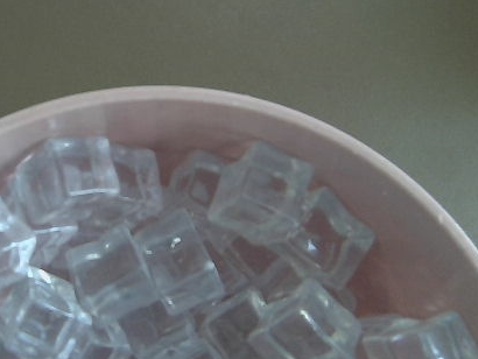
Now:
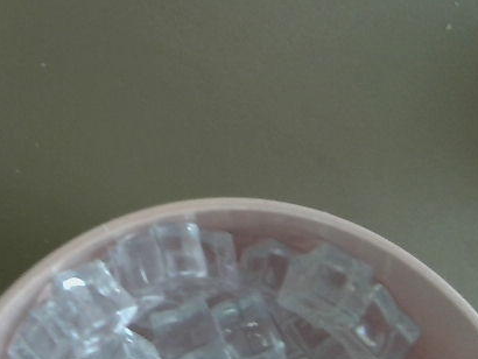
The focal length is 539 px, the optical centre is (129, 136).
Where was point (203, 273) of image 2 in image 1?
[116, 190]
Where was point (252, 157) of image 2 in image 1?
[186, 77]
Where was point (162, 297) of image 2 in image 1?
[75, 228]
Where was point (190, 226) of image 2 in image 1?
[100, 142]
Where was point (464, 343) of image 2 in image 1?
[425, 242]
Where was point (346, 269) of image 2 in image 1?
[285, 173]
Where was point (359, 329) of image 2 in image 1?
[308, 244]
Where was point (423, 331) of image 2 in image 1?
[380, 236]
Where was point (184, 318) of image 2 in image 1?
[105, 252]
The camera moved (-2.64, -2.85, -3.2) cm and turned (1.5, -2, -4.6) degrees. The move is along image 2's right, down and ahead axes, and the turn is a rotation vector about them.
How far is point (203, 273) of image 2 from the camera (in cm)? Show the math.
Match in image 1: (116, 190)
Lens distortion: small
With the camera's turn undone = (116, 190) rotated by (-1.5, 2, 4.6) degrees = (130, 204)
Parallax in x = 130 − 203 = -73 px
Pixels from centre = 130 − 129 = 1 px
Depth = (focal length × move right − pixels from centre × move ahead) / parallax = (539 × (-2.64) − 1 × (-3.2)) / (-73) = (-1422.96 − (-3.2)) / (-73) = -1419.76 / (-73) = 19.4 cm
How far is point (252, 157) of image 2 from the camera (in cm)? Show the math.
Match in image 1: (186, 77)
Lens distortion: small
With the camera's turn undone = (186, 77) rotated by (-1.5, 2, 4.6) degrees = (209, 97)
Parallax in y = 97 − 157 = -60 px
Pixels from centre = 97 − 136 = -39 px
Depth = (focal length × move down − pixels from centre × move ahead) / parallax = (539 × (-2.85) − (-39) × (-3.2)) / (-60) = (-1536.15 − 124.8) / (-60) = -1660.95 / (-60) = 27.7 cm
